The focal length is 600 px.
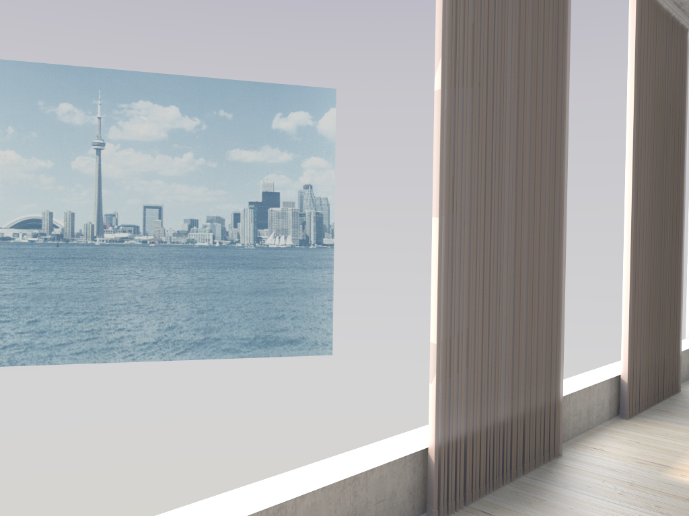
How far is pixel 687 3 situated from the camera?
4.08m

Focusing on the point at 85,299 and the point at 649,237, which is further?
the point at 85,299

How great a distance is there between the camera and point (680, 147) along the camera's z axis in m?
4.40

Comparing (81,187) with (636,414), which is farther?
(81,187)

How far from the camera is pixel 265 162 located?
3182cm

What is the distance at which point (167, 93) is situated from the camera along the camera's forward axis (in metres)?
30.4

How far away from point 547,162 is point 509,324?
83 cm

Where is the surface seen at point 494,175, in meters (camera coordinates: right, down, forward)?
(0.64, -0.35, 2.54)

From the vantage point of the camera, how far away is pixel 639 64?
375 cm

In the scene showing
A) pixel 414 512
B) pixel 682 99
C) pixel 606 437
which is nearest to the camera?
pixel 414 512

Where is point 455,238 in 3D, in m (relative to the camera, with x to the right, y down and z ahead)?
(0.44, -0.08, 2.36)

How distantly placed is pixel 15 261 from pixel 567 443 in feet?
101

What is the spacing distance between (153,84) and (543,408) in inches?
1214

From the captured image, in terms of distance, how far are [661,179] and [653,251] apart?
51 centimetres

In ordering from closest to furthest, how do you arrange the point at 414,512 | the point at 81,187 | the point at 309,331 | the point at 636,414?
1. the point at 414,512
2. the point at 636,414
3. the point at 81,187
4. the point at 309,331

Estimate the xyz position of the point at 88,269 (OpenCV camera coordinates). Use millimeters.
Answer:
(-12702, 584, 29604)

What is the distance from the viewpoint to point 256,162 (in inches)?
1248

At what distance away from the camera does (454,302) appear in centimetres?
235

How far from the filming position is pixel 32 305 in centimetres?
2898

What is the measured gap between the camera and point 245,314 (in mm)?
31713

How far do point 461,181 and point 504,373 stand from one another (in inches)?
35.5

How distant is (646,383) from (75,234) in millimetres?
29732

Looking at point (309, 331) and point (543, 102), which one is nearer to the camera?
point (543, 102)
